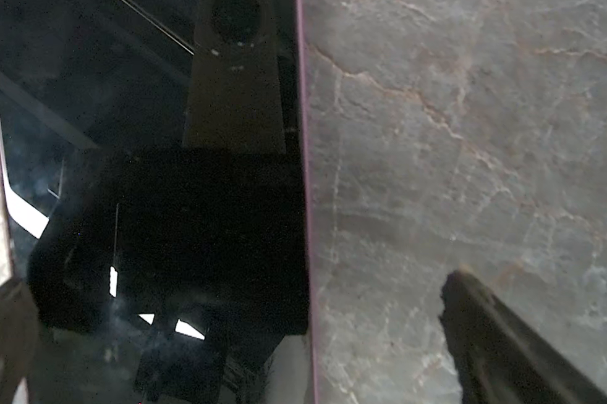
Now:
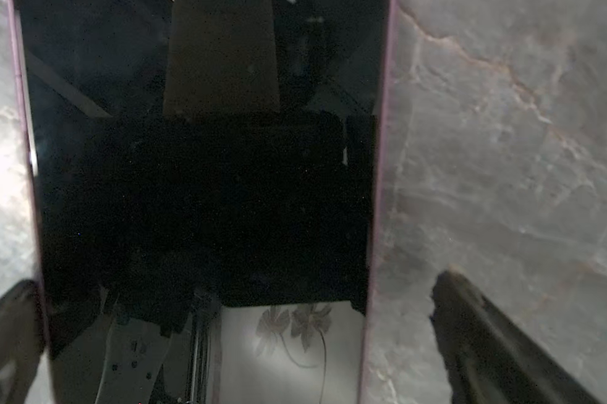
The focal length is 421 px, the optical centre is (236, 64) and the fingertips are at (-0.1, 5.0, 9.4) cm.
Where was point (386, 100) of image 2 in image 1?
[310, 131]
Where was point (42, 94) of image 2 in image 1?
[16, 151]
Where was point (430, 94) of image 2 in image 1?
[354, 123]
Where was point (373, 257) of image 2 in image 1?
[316, 274]
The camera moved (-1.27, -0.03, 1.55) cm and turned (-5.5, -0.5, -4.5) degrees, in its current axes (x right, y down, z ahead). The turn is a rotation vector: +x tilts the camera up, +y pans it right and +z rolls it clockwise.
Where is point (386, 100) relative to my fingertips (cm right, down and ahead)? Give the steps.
In image 1: (310, 131)
Lens distortion: small
With the camera's turn undone = (310, 131) rotated by (5.5, 0.5, 4.5) degrees = (309, 96)
Shift in x = 309 - 386 = -77 px
Pixels from centre = 309 - 236 = 73 px
Depth = (focal length * move right - pixels from centre * move ahead) / shift = (421 * (-1.27) - 73 * 1.55) / (-77) = (-534.67 - 113.15) / (-77) = -647.82 / (-77) = 8.4 cm
Right of the camera = (x - centre x) * depth / focal length = (386 - 236) * 8.4 / 421 = 3.0 cm
Down from the camera = (y - centre y) * depth / focal length = (100 - 64) * 8.4 / 421 = 0.7 cm
Offset = (right, down, depth) - fingertips = (3.0, 0.7, 8.4) - (-0.1, 5.0, 9.4) = (3.1, -4.3, -1.0) cm
Between the fingers? no
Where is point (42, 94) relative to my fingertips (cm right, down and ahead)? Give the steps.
In image 1: (16, 151)
Lens distortion: small
With the camera's turn undone = (16, 151) rotated by (5.5, 0.5, 4.5) degrees = (19, 92)
Shift in x = 19 - 42 = -23 px
Pixels from centre = 19 - 236 = -217 px
Depth = (focal length * move right - pixels from centre * move ahead) / shift = (421 * (-1.27) - (-217) * 1.55) / (-23) = (-534.67 - (-336.35)) / (-23) = -198.32 / (-23) = 8.6 cm
Right of the camera = (x - centre x) * depth / focal length = (42 - 236) * 8.6 / 421 = -4.0 cm
Down from the camera = (y - centre y) * depth / focal length = (94 - 64) * 8.6 / 421 = 0.6 cm
Offset = (right, down, depth) - fingertips = (-4.0, 0.6, 8.6) - (-0.1, 5.0, 9.4) = (-3.9, -4.4, -0.8) cm
Between the fingers? no
